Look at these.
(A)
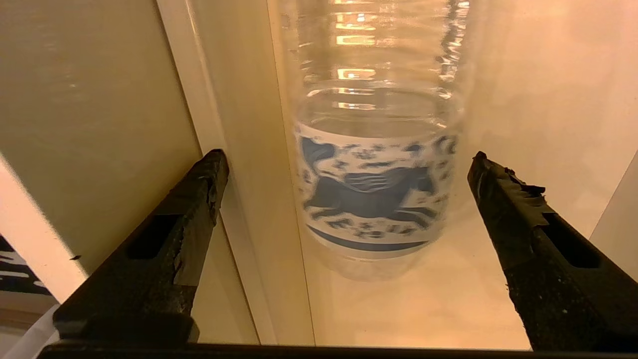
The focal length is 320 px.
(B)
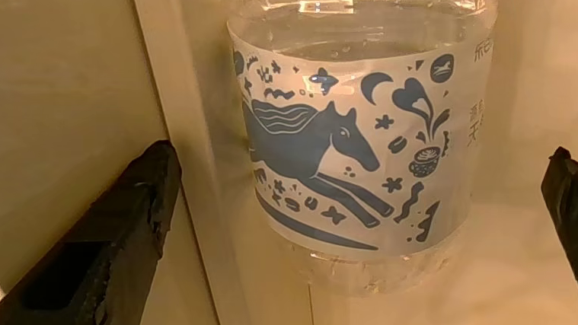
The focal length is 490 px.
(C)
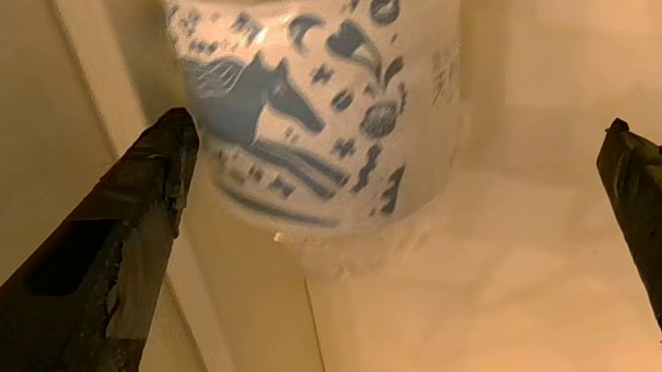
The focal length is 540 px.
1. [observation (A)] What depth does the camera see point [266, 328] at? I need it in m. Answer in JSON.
{"value_m": 0.187}
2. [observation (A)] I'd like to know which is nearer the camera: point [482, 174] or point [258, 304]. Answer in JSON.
{"value": "point [482, 174]"}
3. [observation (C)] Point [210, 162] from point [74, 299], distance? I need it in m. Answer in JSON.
{"value_m": 0.061}
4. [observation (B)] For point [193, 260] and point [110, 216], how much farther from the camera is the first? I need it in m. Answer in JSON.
{"value_m": 0.047}
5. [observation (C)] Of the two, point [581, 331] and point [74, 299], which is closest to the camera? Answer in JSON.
{"value": "point [74, 299]"}
